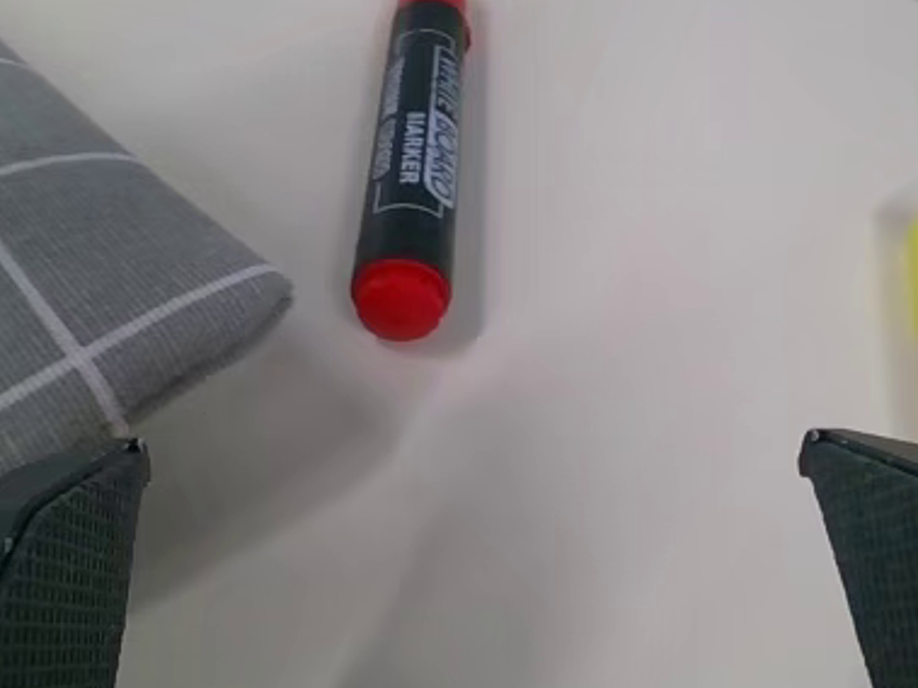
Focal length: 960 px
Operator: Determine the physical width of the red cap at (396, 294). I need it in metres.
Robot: 0.017 meters.
